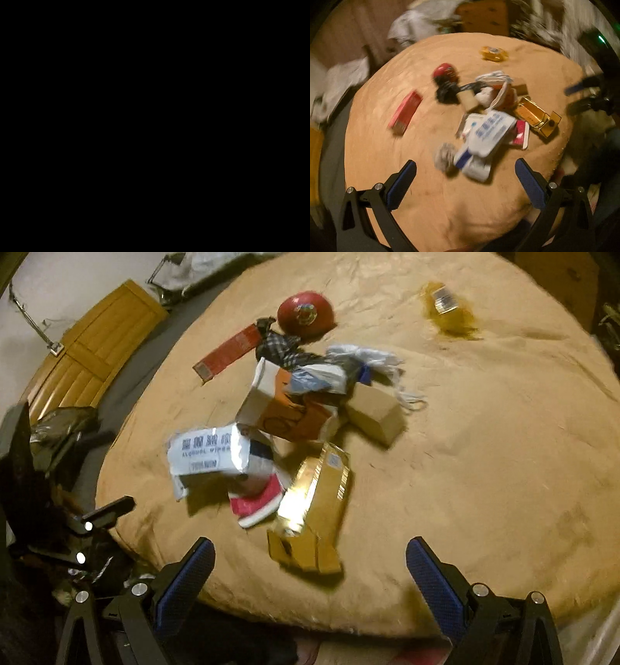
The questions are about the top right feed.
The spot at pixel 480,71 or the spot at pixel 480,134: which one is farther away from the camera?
spot at pixel 480,71
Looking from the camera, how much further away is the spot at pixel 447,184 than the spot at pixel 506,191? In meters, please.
0.026
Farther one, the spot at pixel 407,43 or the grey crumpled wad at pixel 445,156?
spot at pixel 407,43
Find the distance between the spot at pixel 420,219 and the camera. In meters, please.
0.153
